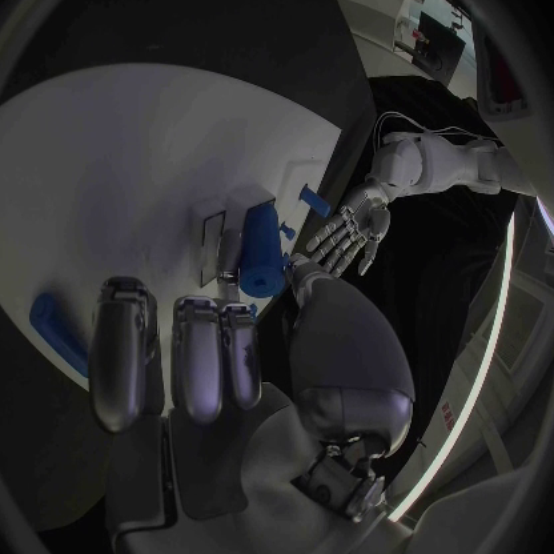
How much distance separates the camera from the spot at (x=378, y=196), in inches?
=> 12.5 inches.
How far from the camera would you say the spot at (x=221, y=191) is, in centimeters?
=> 11.8 centimeters.
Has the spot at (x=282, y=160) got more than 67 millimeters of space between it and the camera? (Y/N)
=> Y.
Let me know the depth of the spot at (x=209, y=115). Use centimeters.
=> 7.7 centimeters.
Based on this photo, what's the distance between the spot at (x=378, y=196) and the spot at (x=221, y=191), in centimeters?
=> 32.5 centimeters.
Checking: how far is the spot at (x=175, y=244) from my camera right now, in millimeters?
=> 106 millimeters.
